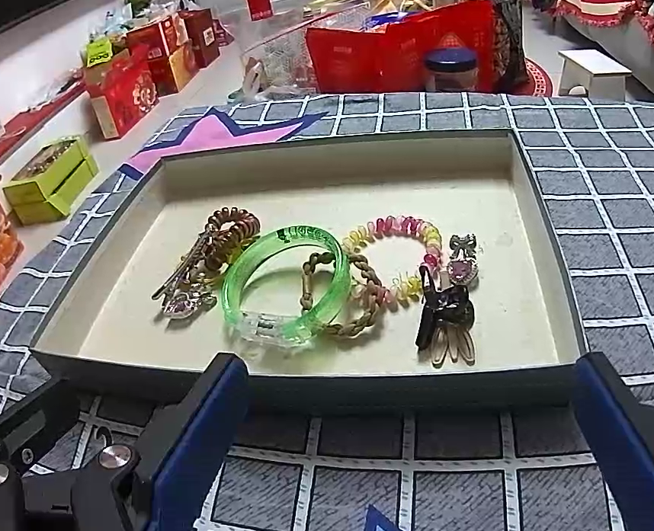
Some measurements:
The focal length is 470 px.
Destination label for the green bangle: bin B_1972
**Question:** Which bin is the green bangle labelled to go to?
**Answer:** The green bangle is labelled to go to bin B_1972.

**Question:** I need the actual distance from the grey tray near (299, 391) to the surface at (372, 212), not the on-screen one. Measure in centimeters. Answer in JSON.
**Answer:** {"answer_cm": 15.8}

**Question:** Estimate how far from the lens the surface at (113, 30) is. Measure in centimeters. Answer in JSON.
**Answer:** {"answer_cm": 231.8}

**Question:** How much distance separates the camera from the grey tray near (299, 391) (centimeters)? Answer in JSON.
**Answer:** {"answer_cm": 19.4}

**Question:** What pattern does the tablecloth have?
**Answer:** It has a grid of dark grey rectangles separated by white lines.

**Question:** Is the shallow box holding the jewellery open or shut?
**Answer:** Open

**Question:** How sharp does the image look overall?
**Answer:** The image looks somewhat soft and grainy, with limited fine detail.

**Question:** Report the depth value at the surface at (52, 48). Measure in centimeters. Answer in JSON.
**Answer:** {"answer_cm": 205.0}

